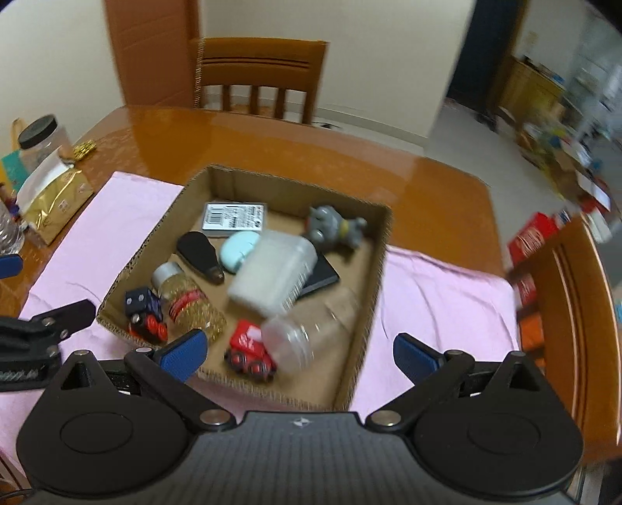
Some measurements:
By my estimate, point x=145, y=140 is 51 centimeters from the camera.
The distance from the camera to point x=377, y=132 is 196 centimeters.
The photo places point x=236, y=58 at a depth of 65 centimeters.
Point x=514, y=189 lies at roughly 181 centimeters from the camera.
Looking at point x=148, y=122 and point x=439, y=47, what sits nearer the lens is point x=148, y=122.
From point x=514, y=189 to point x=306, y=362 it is 242 centimeters.
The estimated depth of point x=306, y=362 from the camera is 25 centimeters.
